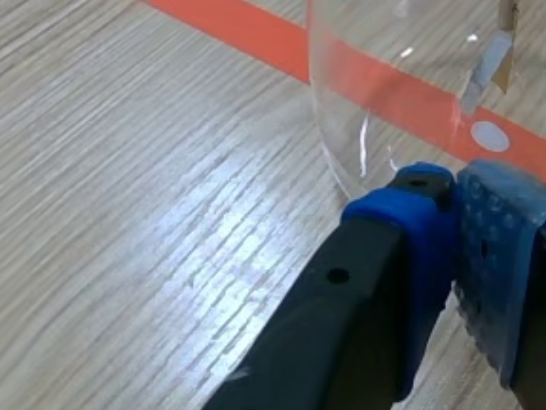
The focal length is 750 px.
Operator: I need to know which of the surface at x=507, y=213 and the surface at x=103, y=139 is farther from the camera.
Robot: The surface at x=103, y=139
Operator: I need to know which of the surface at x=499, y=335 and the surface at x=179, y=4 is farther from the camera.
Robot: The surface at x=179, y=4
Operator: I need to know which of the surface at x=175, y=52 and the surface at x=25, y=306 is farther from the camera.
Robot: The surface at x=175, y=52
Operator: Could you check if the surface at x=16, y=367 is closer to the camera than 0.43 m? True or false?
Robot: True
